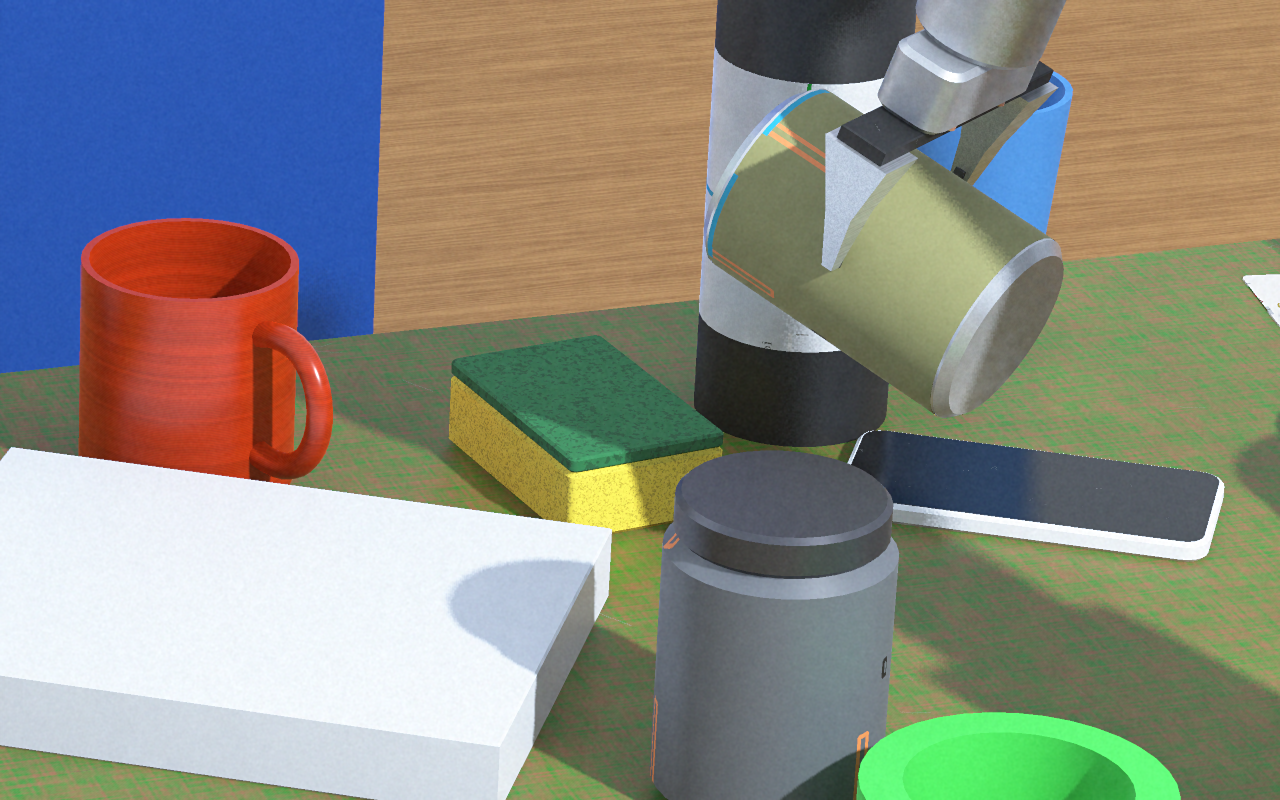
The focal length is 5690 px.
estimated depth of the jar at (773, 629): 1.87 m
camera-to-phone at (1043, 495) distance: 2.15 m
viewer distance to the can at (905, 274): 1.97 m
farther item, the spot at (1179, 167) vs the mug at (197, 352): the spot at (1179, 167)
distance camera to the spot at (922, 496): 2.15 m
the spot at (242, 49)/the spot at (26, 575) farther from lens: the spot at (242, 49)
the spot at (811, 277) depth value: 1.99 m
